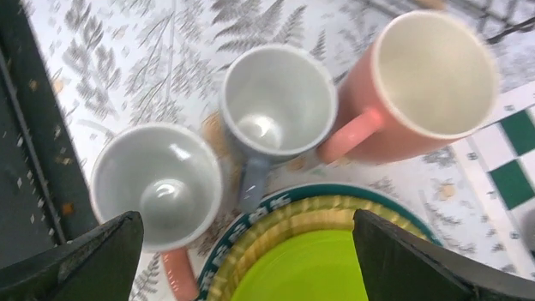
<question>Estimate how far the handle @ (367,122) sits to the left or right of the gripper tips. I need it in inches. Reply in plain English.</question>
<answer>The TCP must translate sideways to align with the handle @ (367,122), by 2.8 inches right.</answer>
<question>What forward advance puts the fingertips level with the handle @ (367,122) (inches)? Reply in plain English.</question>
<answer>Looking down the gripper's axis, the fingertips are behind the handle @ (367,122) by 3.2 inches.</answer>
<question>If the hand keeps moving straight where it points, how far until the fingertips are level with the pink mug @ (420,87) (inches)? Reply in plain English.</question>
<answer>Along where the gripper points, the separation between its tips and the pink mug @ (420,87) is 5.2 inches.</answer>
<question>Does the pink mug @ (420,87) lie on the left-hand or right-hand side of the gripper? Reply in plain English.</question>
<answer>In this image, the pink mug @ (420,87) sits on the gripper's right.</answer>
